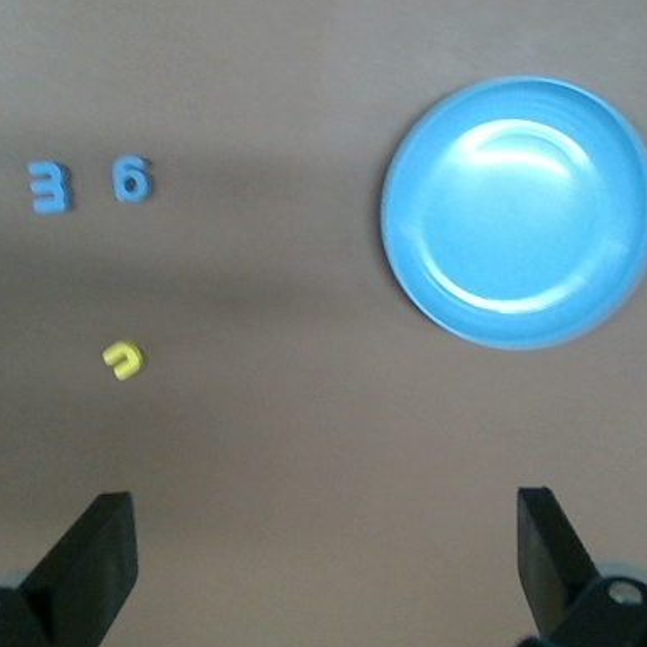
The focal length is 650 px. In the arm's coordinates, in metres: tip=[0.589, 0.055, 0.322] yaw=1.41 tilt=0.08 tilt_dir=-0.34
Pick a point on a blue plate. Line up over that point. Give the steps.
Blue plate: pixel (522, 212)
Spot straight below the gripper: (358, 254)
Gap right in the picture ~ 0.122 m
Gap up in the picture ~ 0.031 m
Picture right, in the arm's axes = (cos(yaw), sin(yaw)) = (cos(1.41), sin(1.41)) = (0.160, 0.987)
Picture up, in the arm's axes = (-sin(yaw), cos(yaw)) = (-0.987, 0.160)
Move = gap right * picture right + gap up * picture up = 0.122 * (0.160, 0.987) + 0.031 * (-0.987, 0.160) = (-0.011, 0.125) m
Target = tip + move = (0.589, 0.055) + (-0.011, 0.125) = (0.578, 0.180) m
Distance to move = sqrt((-0.011)**2 + 0.125**2) = 0.125 m
Already lined up (within 0.02 m)? 0.125 >= 0.02, so no
